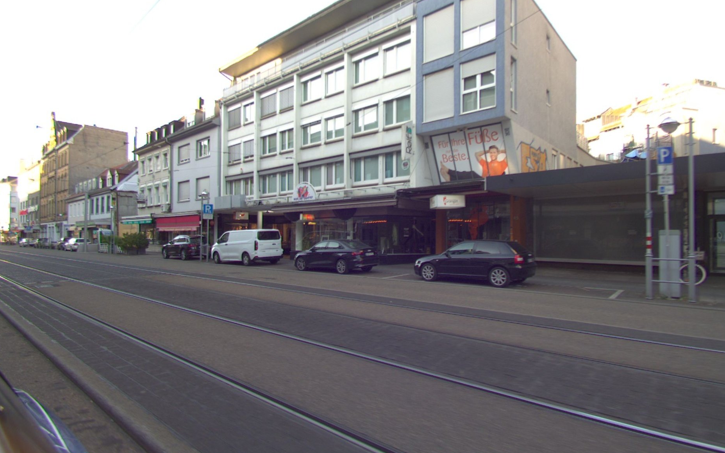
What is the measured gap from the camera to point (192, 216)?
3220cm

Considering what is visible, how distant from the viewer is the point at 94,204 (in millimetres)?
52930

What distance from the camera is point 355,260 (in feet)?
52.4

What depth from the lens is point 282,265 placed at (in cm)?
2180

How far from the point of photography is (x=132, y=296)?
9.23 metres

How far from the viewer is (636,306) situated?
8620mm

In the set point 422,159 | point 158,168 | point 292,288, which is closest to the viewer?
point 292,288

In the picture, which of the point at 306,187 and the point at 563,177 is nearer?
the point at 563,177

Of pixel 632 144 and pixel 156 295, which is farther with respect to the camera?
pixel 632 144

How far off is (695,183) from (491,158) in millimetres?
8949

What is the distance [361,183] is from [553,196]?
381 inches

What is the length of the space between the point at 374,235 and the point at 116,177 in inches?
1504

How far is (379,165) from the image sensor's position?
20834mm

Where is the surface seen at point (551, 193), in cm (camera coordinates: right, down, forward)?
(838, -142, 1735)

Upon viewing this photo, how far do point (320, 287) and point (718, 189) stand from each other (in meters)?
15.2

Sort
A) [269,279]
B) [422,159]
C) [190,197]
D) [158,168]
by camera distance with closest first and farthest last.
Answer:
[269,279] < [422,159] < [190,197] < [158,168]

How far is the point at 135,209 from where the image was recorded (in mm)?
49571

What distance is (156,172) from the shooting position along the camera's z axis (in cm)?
3937

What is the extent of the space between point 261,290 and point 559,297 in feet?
25.3

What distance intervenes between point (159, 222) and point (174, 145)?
7.29m

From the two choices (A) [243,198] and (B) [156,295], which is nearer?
(B) [156,295]

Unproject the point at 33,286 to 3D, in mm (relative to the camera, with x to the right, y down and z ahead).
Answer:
(-9625, 1705, 11322)

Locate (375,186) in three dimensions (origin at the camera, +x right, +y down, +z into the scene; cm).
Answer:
(68, -200, 2021)
